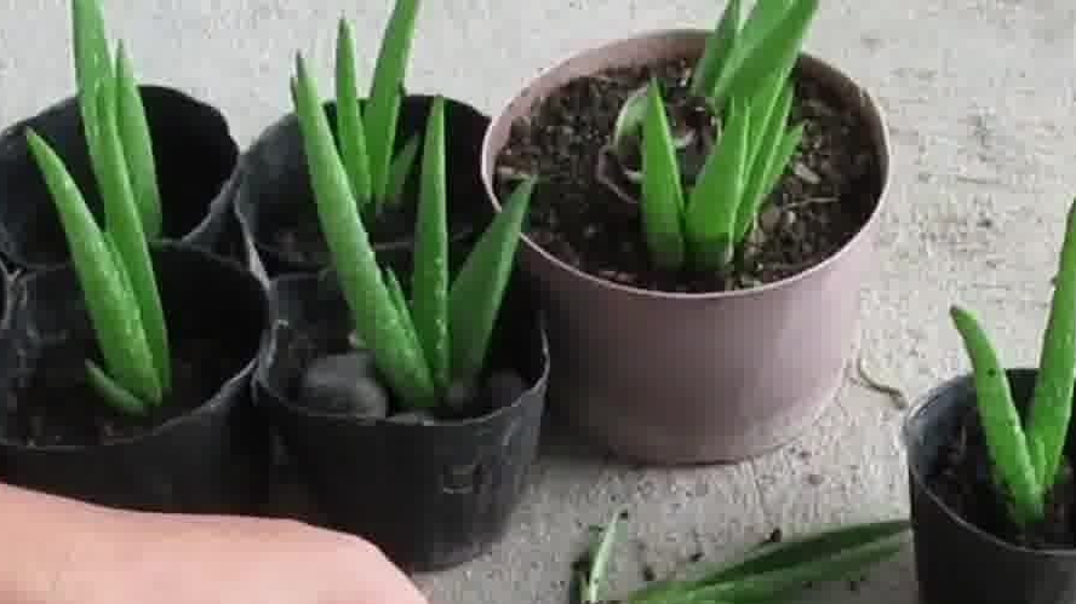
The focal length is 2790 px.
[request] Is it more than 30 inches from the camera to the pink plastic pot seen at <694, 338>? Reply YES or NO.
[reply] YES
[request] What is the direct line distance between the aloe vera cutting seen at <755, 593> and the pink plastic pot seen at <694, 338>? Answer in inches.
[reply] About 3.4 inches
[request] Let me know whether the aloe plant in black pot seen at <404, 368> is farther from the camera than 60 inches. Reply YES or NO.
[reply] NO
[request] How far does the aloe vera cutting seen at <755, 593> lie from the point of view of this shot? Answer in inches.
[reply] About 36.0 inches
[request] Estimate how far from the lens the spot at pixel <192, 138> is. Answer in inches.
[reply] About 39.8 inches
